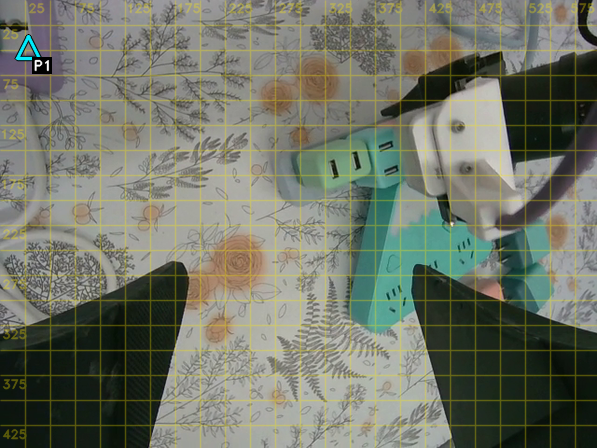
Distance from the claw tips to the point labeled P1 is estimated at 22.7 cm.
